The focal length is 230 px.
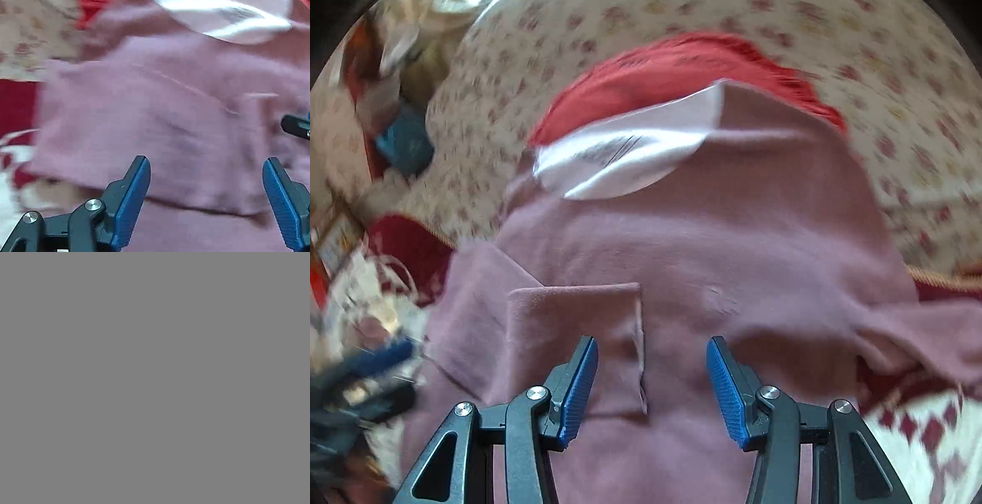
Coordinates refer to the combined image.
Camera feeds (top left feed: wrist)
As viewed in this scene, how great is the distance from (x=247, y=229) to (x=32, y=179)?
20.2 cm

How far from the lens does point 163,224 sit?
0.541ft

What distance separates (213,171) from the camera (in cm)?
19.9

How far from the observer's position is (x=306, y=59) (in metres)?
0.260

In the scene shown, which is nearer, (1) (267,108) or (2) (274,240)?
(2) (274,240)

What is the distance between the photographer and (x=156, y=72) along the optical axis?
8.39 inches

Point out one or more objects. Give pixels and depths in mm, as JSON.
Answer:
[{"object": "mauve-pink small garment", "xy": [179, 117], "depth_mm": 203}]

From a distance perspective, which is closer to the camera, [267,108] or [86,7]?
[267,108]

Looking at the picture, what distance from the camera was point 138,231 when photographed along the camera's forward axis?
15.5cm

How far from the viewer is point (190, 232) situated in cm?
16.7

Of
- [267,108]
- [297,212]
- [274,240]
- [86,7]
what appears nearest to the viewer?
[297,212]

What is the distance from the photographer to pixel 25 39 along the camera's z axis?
0.346 metres

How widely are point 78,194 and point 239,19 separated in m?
0.256

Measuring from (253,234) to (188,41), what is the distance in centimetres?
20.5

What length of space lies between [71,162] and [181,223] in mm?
101

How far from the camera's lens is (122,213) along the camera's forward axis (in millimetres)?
82

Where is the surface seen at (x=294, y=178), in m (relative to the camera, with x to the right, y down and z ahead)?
(0.152, 0.063, 0.214)

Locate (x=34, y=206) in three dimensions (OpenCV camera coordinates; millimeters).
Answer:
(-111, 72, 176)
